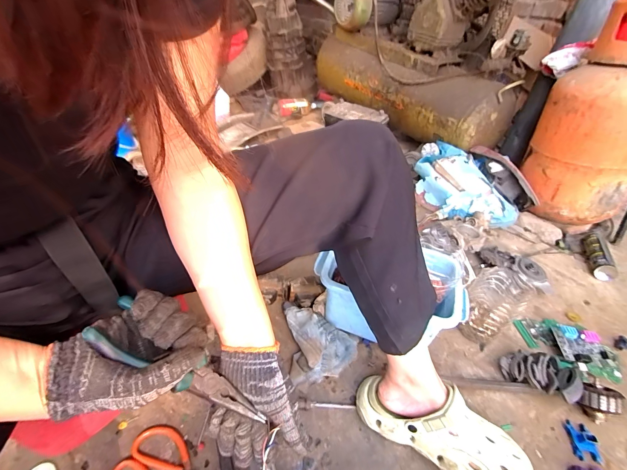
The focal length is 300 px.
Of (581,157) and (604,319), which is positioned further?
(581,157)

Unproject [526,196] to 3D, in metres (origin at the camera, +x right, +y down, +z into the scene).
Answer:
(0.695, -0.124, 0.987)

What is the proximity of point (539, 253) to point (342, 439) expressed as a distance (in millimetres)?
843

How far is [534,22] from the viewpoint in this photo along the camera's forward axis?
4.206ft

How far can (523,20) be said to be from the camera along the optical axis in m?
1.293

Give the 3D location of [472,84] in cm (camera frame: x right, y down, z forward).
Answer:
(58.7, -55.5, 111.9)

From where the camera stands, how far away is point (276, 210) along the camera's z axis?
1.139ft

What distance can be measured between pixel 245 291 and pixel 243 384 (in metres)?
0.095

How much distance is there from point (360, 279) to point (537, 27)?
1539mm

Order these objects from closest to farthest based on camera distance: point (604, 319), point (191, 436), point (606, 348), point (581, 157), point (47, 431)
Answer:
1. point (47, 431)
2. point (191, 436)
3. point (606, 348)
4. point (604, 319)
5. point (581, 157)

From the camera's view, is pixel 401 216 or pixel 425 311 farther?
pixel 425 311

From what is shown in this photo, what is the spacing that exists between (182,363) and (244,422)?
0.308 feet

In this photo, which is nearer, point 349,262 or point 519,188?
point 349,262

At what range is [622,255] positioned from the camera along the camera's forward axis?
965mm

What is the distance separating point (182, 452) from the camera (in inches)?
18.72

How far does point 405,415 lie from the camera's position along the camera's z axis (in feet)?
1.634

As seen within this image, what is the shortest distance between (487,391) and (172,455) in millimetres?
579

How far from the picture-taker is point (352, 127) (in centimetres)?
35.8

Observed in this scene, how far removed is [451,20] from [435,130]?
383mm

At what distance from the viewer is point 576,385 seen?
0.562 m

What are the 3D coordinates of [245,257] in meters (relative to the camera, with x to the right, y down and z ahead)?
(-0.078, 0.026, 0.347)

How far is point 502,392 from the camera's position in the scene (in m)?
0.597

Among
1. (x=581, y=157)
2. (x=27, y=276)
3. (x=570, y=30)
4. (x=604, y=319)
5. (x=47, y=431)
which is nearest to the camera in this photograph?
(x=27, y=276)
